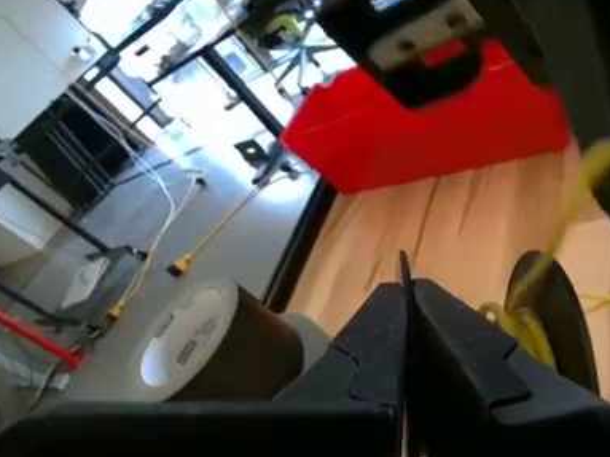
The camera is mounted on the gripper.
Of the point at (276, 195) and the point at (11, 223), the more distant from the viewpoint is the point at (11, 223).
The distance from the camera to the point at (85, 365) is 2.84 m.
From the viewpoint of this photo, the point at (69, 379) is 2.83 m away.
A string stretched from the point at (284, 21) to the point at (85, 365) would measure 2.39 m.
